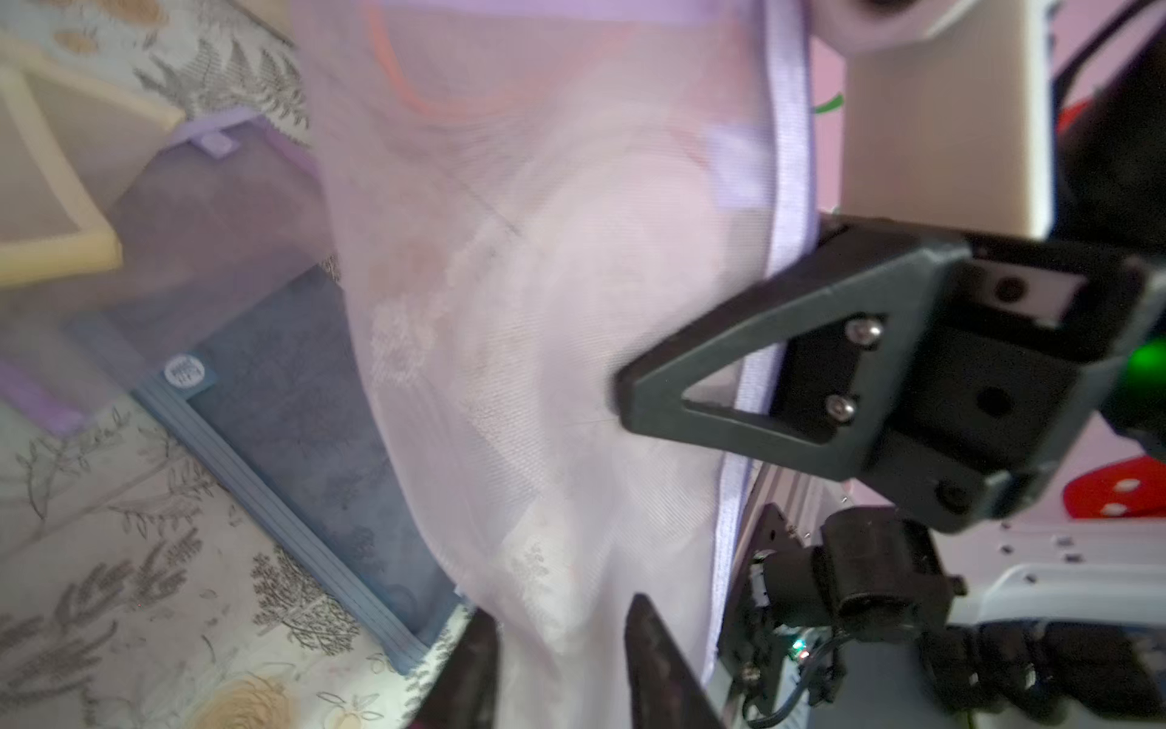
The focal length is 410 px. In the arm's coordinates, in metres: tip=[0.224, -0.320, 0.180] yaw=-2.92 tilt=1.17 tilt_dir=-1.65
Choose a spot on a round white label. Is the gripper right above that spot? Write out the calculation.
Round white label: pixel (184, 370)
Where the gripper would land: (569, 609)
Error right in the picture ≈ -0.129 m
Error up in the picture ≈ 0.111 m
Picture right, in the arm's axes = (cos(yaw), sin(yaw)) = (cos(-2.92), sin(-2.92)) = (-0.976, -0.220)
Picture up, in the arm's axes = (-sin(yaw), cos(yaw)) = (0.220, -0.976)
Move = error right × picture right + error up × picture up = -0.129 × (-0.976, -0.220) + 0.111 × (0.220, -0.976) = (0.150, -0.080) m
Target = tip + move = (0.224, -0.320) + (0.150, -0.080) = (0.374, -0.400) m
Length of the move = √(0.150² + (-0.080)²) = 0.170 m
Lined up (within 0.02 m)? 0.170 ≥ 0.02, so no
